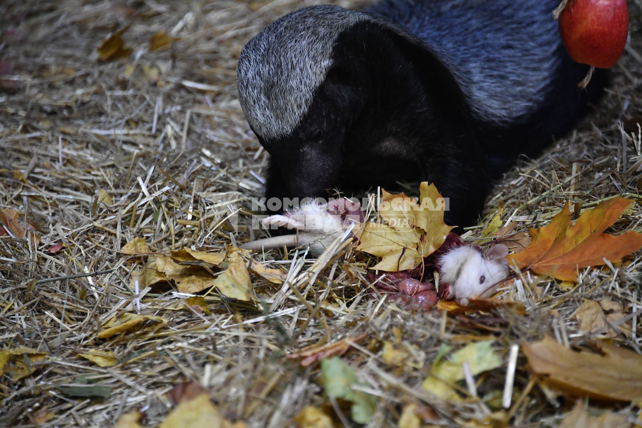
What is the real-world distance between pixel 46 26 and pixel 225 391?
476 centimetres

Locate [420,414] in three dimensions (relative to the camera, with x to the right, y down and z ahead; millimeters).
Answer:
(319, 641, 1762)

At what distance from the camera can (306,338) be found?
2182mm

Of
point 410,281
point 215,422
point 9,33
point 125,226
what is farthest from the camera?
point 9,33

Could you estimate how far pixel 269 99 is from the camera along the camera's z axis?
2562 millimetres

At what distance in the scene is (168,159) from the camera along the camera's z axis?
12.0 feet

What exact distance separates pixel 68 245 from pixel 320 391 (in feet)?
5.78

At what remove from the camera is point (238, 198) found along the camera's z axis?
3.35 m

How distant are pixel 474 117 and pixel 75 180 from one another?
2.59 metres

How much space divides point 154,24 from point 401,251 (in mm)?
3876

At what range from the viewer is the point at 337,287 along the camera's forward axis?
2.51 metres

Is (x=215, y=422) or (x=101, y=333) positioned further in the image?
(x=101, y=333)

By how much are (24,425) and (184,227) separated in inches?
51.4

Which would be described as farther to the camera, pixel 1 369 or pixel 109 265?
pixel 109 265

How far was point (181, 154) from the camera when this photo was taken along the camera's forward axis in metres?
3.65

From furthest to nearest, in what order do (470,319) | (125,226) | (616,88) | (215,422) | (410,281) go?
(616,88) → (125,226) → (410,281) → (470,319) → (215,422)

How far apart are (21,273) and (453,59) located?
9.28 ft

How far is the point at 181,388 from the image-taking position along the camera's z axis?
6.31ft

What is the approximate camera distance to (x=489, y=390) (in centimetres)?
187

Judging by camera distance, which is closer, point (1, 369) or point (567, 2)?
point (1, 369)

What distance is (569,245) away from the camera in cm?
244

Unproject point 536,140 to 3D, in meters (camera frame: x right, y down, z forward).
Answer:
(1.47, -0.50, 3.76)

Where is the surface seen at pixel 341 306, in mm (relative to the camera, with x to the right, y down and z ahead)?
(90, 402, 2408)
